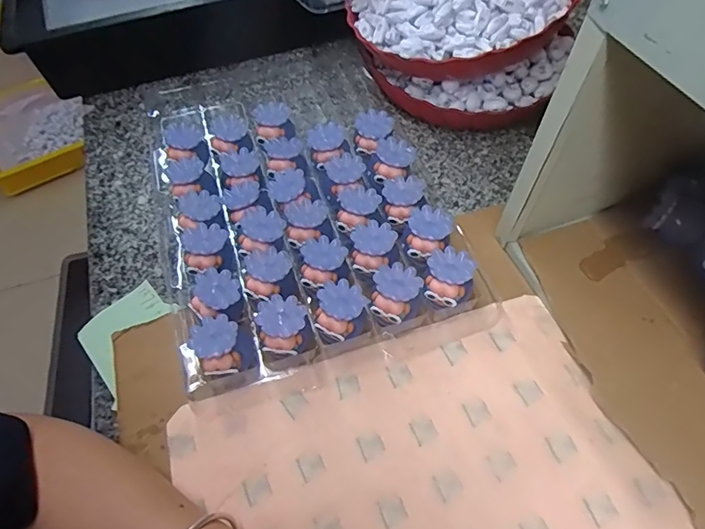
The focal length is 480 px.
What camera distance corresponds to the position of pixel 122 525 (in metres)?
0.278

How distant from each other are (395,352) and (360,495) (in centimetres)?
11.2

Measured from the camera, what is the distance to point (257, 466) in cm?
35.1

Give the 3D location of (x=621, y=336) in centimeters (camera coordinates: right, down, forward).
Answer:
(21.7, 5.8, 39.1)

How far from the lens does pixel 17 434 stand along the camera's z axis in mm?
288

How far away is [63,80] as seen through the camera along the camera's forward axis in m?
0.521

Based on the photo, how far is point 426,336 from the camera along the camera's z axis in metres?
0.408

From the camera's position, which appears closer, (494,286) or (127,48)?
(494,286)

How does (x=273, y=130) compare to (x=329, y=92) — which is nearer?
(x=273, y=130)

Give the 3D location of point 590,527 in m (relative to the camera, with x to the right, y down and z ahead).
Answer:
(0.163, 0.180, 0.332)

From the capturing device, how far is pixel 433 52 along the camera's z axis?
1.533ft

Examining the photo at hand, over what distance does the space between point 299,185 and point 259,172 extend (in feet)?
0.202

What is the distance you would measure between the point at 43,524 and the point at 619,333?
425mm

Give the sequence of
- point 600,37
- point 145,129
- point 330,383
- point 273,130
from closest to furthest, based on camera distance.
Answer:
point 600,37
point 330,383
point 273,130
point 145,129

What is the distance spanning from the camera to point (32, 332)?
1339mm

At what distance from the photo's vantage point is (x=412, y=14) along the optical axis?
0.473 meters

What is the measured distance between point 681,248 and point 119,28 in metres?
0.594

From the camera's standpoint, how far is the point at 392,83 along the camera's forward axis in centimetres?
54.1

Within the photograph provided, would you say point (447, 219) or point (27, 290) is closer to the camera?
point (447, 219)

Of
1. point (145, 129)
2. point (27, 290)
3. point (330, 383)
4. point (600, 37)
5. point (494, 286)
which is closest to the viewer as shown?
point (600, 37)

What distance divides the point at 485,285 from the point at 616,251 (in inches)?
4.94

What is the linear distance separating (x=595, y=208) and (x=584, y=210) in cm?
1.6

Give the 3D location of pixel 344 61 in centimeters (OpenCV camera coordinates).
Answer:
(-1.0, -26.4, 62.3)
